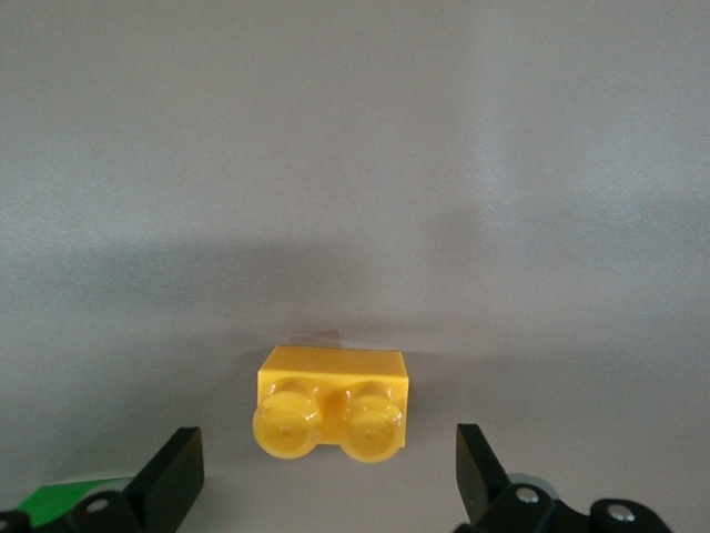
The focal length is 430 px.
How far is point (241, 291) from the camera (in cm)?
20.8
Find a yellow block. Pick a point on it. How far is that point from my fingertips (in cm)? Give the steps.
Where the fingertips would meet: at (331, 434), depth: about 16.4 cm
Yellow block: at (333, 401), depth: about 17.9 cm
Forward = object depth - fingertip depth = 17.9 - 16.4 = 1.5 cm
Right of the fingertips: about 0.0 cm
Down from the fingertips: about -0.8 cm
Total distance = sqrt(forward^2 + right^2 + down^2) = sqrt(1.5^2 + 0.0^2 + (-0.8)^2) = 1.7 cm
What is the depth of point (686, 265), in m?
0.210
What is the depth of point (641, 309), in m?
0.212
